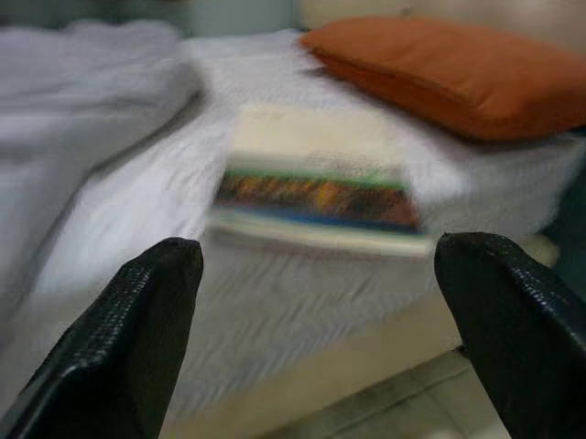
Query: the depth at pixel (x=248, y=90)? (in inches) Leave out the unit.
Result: 25.8
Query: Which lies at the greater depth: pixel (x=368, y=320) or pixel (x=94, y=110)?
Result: pixel (x=368, y=320)
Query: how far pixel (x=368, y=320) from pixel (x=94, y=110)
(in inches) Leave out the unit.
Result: 15.3
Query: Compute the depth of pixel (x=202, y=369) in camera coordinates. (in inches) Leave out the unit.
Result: 14.5
